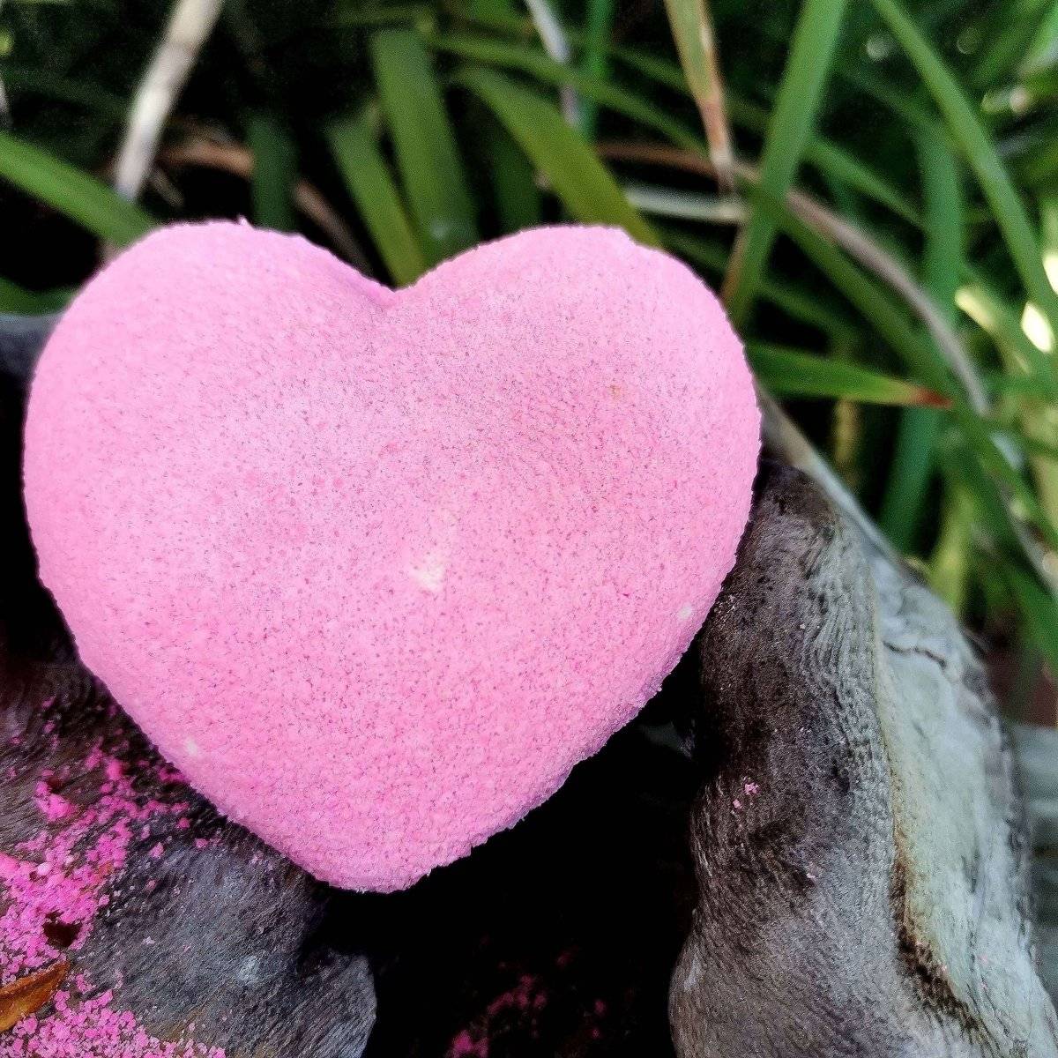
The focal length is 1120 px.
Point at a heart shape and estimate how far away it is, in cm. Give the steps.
Location: (384, 519)
Opposite edges: (40, 562), (749, 477)
Apparent size = sqrt((749 - 40)^2 + (562 - 477)^2) = 714 px
Actual size: about 6.6 cm
Distance from the camera = focal length * actual size / apparent size = 1120 * 6.6 / 714 = 10.4 cm
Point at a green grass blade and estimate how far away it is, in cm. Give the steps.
Location: (942, 291)
Opposite edges: (904, 548), (942, 138)
Apparent size = sqrt((942 - 904)^2 + (548 - 138)^2) = 412 px
Actual size: about 6.7 cm
Distance from the camera = focal length * actual size / apparent size = 1120 * 6.7 / 412 = 18.2 cm
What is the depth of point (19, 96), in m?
0.170
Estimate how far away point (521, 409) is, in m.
0.105
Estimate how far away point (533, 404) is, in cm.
10.6
